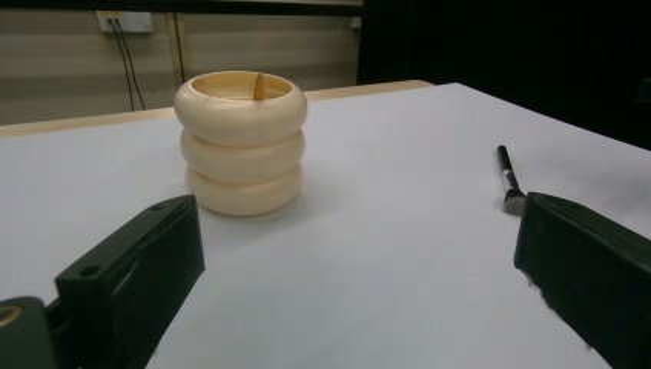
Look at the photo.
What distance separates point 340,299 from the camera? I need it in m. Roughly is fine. 0.22 m
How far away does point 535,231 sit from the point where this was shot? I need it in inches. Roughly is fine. 3 in
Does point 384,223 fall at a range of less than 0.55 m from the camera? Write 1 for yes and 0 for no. 1
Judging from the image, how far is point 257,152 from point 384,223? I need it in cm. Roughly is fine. 12 cm
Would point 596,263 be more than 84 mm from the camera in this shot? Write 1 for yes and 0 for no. 0
